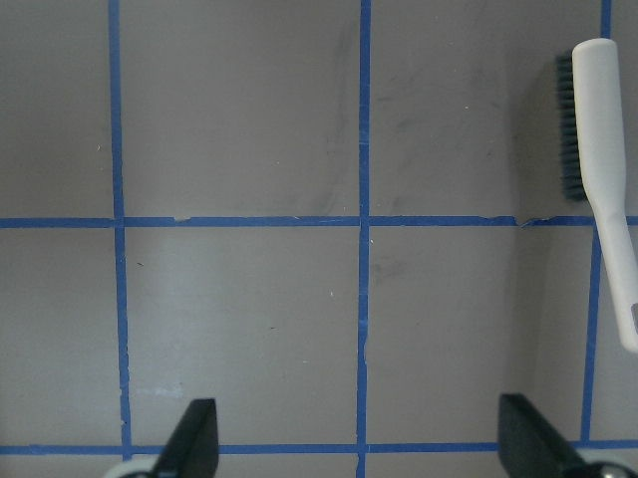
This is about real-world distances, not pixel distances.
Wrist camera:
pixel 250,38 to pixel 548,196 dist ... 0.332 metres
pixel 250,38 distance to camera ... 0.444 metres
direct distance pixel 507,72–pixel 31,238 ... 0.497 metres
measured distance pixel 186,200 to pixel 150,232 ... 0.049 metres
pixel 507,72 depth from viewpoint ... 0.450 metres
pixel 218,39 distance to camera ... 0.443 metres
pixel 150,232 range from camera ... 0.460 metres
